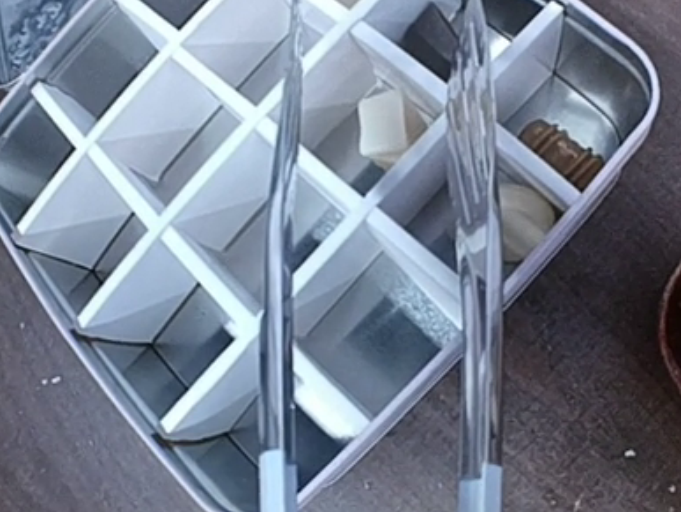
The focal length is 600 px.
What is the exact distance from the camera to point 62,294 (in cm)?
19.4

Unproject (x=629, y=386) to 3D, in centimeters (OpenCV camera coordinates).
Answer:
(9.9, 4.5, 18.6)

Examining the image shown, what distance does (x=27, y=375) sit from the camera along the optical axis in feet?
0.800

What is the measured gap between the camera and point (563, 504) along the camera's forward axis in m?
0.184

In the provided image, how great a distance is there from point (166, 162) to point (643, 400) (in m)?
0.200

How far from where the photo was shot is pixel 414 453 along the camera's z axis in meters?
0.200

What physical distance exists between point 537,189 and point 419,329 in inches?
2.61

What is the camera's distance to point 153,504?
0.219 meters

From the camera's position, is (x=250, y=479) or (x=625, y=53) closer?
(x=625, y=53)

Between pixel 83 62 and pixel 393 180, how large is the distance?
0.138m

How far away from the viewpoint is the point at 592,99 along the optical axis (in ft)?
0.650

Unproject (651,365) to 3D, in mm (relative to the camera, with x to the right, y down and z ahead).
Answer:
(108, 38, 185)

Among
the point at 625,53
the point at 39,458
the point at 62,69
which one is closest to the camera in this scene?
the point at 625,53

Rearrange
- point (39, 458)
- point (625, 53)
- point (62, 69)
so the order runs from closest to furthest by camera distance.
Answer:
1. point (625, 53)
2. point (62, 69)
3. point (39, 458)

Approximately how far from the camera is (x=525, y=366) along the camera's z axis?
0.642ft

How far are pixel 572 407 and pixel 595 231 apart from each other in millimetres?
62

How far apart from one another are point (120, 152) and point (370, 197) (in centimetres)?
9.9

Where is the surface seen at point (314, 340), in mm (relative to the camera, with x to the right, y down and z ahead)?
(-9, 30, 211)

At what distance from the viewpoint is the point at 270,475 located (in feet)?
0.290

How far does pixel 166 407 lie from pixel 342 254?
0.260 feet

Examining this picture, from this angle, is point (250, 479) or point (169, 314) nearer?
point (250, 479)

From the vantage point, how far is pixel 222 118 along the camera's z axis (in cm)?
23.2
